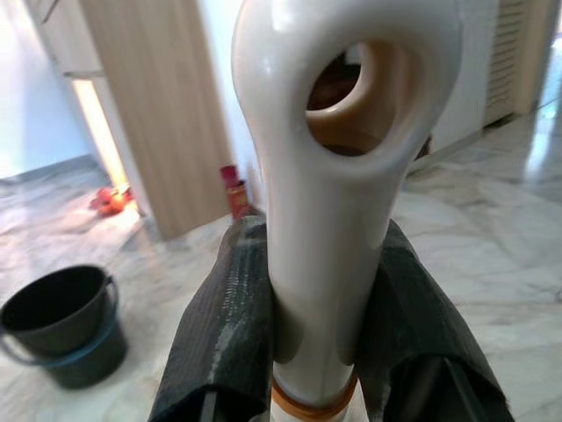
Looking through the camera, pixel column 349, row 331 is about 2.7 inches away.
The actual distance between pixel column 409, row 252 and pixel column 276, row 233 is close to 1.2 inches.
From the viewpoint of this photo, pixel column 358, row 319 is 2.7 inches away.
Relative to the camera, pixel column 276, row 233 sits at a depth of 2.4 inches.
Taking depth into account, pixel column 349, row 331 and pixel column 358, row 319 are 0.1 inches apart.
